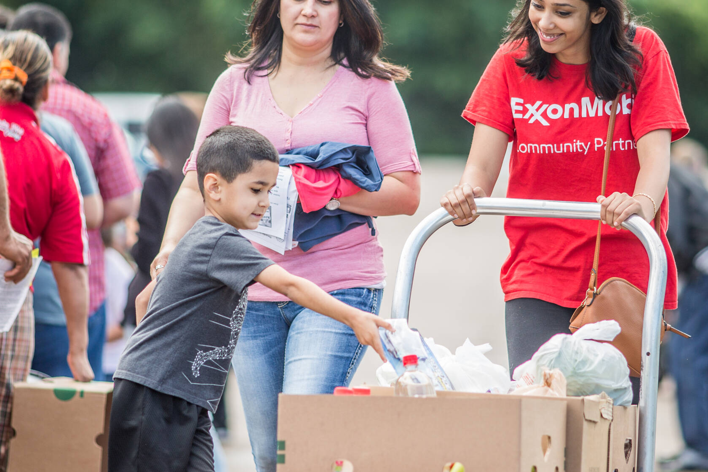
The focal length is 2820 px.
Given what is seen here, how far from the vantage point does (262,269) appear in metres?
7.63

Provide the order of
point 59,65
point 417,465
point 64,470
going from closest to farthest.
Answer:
point 417,465 → point 64,470 → point 59,65

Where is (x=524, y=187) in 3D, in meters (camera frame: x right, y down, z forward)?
(0.51, -0.15, 8.41)

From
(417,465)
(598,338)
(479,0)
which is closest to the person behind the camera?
(417,465)

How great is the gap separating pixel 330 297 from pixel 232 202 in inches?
22.4

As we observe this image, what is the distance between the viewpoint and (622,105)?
26.7 ft

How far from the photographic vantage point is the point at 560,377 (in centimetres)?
709

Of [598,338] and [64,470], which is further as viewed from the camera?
[64,470]

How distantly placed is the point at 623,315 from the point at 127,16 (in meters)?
65.5

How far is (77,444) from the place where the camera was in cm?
965

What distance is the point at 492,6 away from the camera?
7321cm

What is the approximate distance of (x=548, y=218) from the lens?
8218 millimetres

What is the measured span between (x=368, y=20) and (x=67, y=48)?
4.63 m

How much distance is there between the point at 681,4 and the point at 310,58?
6754 centimetres

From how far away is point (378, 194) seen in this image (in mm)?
8499

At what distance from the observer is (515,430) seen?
20.4 ft

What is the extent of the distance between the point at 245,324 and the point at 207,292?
22.7 inches

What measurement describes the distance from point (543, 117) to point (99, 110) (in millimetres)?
4655

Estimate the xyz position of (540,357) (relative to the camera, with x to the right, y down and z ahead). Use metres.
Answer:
(0.48, 0.32, 7.30)

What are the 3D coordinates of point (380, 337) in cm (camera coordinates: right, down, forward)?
(7, 26, 720)

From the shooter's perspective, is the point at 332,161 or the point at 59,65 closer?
the point at 332,161

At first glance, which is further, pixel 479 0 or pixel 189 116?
pixel 479 0

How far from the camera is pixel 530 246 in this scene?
330 inches
